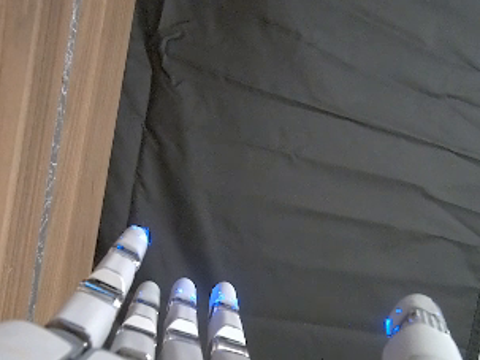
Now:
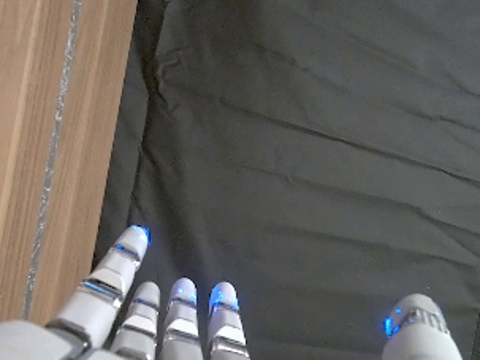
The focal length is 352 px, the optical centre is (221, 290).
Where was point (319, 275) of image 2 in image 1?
[321, 254]
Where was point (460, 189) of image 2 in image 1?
[465, 168]
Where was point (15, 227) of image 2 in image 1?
[23, 201]
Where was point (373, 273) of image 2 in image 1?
[375, 253]
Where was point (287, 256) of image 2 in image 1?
[290, 235]
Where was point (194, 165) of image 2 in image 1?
[197, 143]
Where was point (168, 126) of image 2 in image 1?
[172, 102]
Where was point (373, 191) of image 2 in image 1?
[377, 170]
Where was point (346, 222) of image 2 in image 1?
[349, 201]
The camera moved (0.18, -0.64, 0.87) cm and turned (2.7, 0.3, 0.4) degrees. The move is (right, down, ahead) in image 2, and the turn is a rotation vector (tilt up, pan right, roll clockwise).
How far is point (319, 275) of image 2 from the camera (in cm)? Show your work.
In image 1: (321, 254)
Lens distortion: small
Corrected for the turn = (321, 254) rotated by (-2.7, -0.3, -0.4) degrees = (318, 270)
Shift in y = 270 - 275 = -5 px, too small to triangulate
Depth by eye ~ 68.9 cm
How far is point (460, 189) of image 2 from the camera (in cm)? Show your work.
In image 1: (465, 168)
Lens distortion: small, but non-square pixels can throw off triangulation
Depth by eye ~ 73.6 cm
